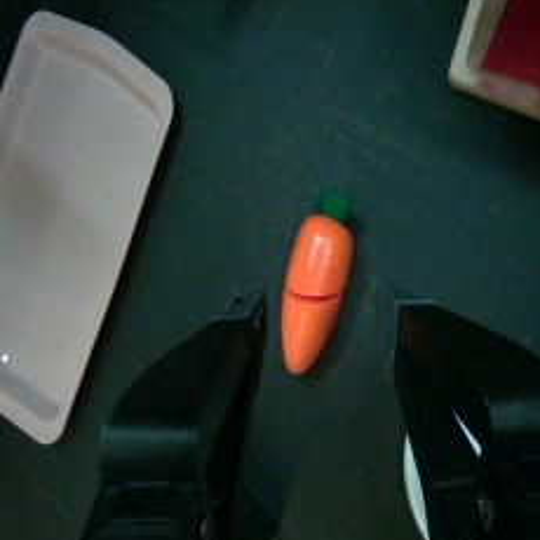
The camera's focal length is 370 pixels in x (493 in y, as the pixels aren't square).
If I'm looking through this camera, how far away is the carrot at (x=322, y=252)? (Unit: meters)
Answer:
0.215 m
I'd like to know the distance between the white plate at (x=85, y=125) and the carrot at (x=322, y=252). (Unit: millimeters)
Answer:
225 mm
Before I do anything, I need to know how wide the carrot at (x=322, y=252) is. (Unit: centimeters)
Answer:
3.1 cm
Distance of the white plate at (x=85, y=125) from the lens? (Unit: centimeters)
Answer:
30.3 cm
